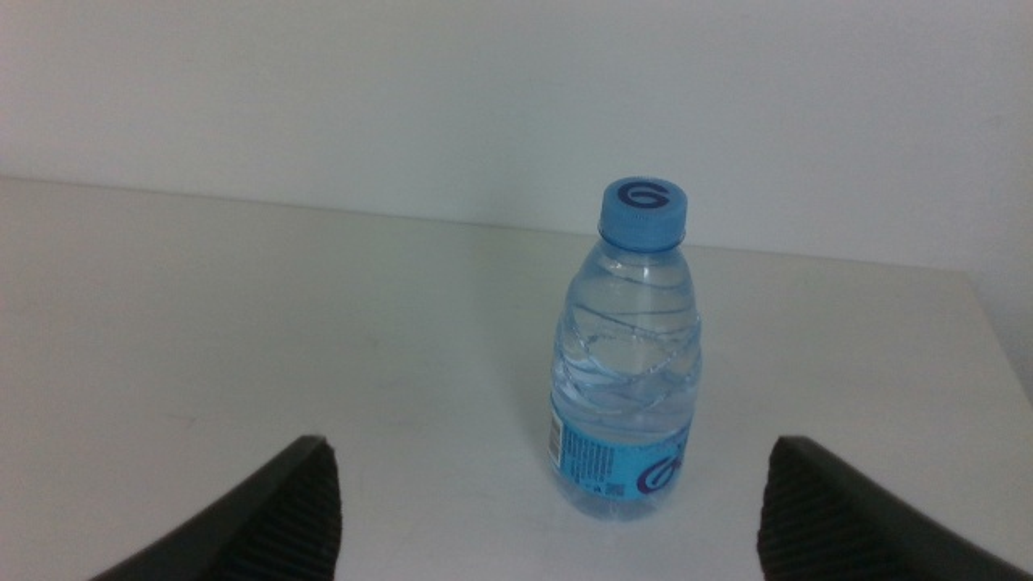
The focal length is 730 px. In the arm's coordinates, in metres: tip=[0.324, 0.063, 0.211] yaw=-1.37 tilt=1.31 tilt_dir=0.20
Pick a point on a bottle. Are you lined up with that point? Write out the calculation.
Bottle: pixel (628, 380)
Where the gripper would land if it went straight down: below the image
Offset right in the image ~ 0.038 m
Offset up in the image ~ 0.135 m
Image right, in the arm's axes = (cos(yaw), sin(yaw)) = (cos(-1.37), sin(-1.37)) = (0.199, -0.980)
Image up, in the arm's axes = (-sin(yaw), cos(yaw)) = (0.980, 0.199)
Move = offset right * image right + offset up * image up = 0.038 * (0.199, -0.980) + 0.135 * (0.980, 0.199) = (0.140, -0.010) m
Goal = tip + move = (0.324, 0.063) + (0.140, -0.010) = (0.464, 0.053) m
Distance to move = sqrt(0.140**2 + (-0.010)**2) = 0.140 m
Lined up (within 0.02 m)? 0.140 >= 0.02, so no
